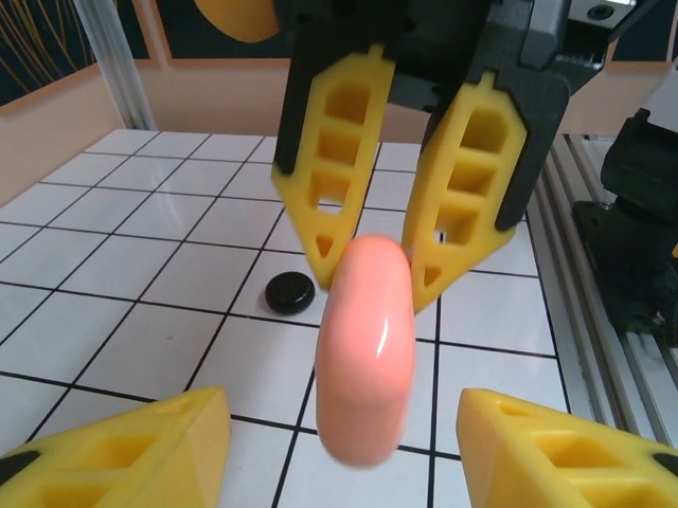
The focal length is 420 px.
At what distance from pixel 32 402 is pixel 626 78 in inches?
32.13

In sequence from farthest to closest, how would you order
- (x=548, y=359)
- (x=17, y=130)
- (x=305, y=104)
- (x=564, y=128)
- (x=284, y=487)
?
(x=564, y=128), (x=17, y=130), (x=548, y=359), (x=284, y=487), (x=305, y=104)

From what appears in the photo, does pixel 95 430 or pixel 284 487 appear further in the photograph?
pixel 284 487

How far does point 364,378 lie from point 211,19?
756 mm

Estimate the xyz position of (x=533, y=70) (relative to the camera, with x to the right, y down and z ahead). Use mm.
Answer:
(47, -45, 100)

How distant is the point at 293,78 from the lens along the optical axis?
0.344ft

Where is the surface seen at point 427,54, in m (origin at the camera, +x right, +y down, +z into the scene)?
(0.029, -0.064, 0.132)

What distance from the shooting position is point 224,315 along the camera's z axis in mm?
406

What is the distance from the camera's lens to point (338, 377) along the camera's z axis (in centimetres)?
8.3

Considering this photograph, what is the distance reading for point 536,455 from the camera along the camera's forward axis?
6.4cm

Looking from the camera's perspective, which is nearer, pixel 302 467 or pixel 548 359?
pixel 302 467

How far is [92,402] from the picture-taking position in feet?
1.11

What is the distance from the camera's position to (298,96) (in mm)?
106

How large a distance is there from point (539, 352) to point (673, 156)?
18.8cm

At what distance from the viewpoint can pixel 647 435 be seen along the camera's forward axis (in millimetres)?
297

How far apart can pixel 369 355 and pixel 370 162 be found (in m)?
0.05

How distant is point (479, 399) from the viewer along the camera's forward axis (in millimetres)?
84

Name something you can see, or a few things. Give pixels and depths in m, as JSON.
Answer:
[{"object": "flat black disc", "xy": [288, 291], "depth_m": 0.402}]
